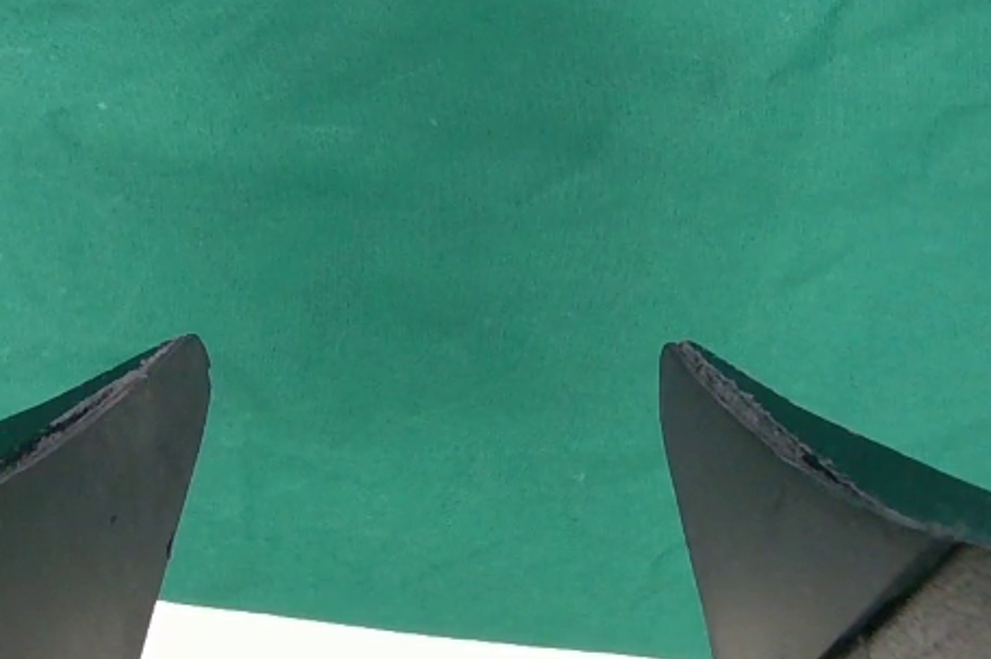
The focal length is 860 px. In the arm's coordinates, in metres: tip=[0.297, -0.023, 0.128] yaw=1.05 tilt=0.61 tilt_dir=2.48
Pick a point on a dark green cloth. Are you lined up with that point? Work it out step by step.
Dark green cloth: at (441, 70)
Going straight down, the gripper lands at: (417, 214)
Offset right in the image ≈ 0.007 m
Offset up in the image ≈ 0.042 m
Image right, in the arm's axes = (cos(yaw), sin(yaw)) = (cos(1.05), sin(1.05)) = (0.498, 0.867)
Image up, in the arm's axes = (-sin(yaw), cos(yaw)) = (-0.867, 0.498)
Move = offset right × image right + offset up × image up = 0.007 × (0.498, 0.867) + 0.042 × (-0.867, 0.498) = (-0.033, 0.027) m
New position = tip + move = (0.297, -0.023) + (-0.033, 0.027) = (0.264, 0.004) m
Distance to move = √((-0.033)² + 0.027²) = 0.043 m
Lined up (within 0.02 m)? 0.043 ≥ 0.02, so no
